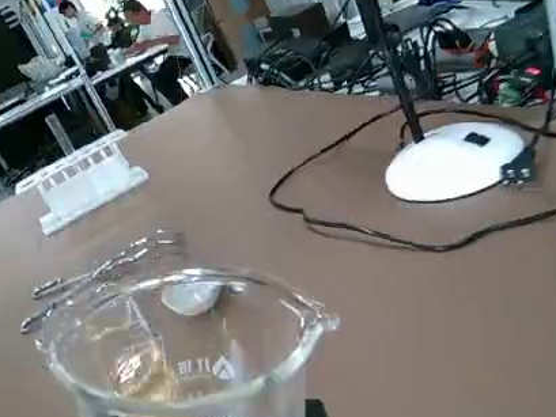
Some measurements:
> Distance of the spot at pixel (328, 207) from the lens?
1) 60 centimetres
2) 37 centimetres
3) 100 centimetres
1)
> How far does the camera sit from the spot at pixel (452, 156)?
1) 25 centimetres
2) 53 centimetres
3) 113 centimetres
2)
> I need to know: is the spot at pixel (435, 65) nearer the camera than the spot at pixel (189, 103) is?
1) No
2) Yes
2)
> Depth of the spot at pixel (393, 394) from the viewer?
1) 34 centimetres
2) 24 centimetres
3) 70 centimetres
4) 49 centimetres
1)
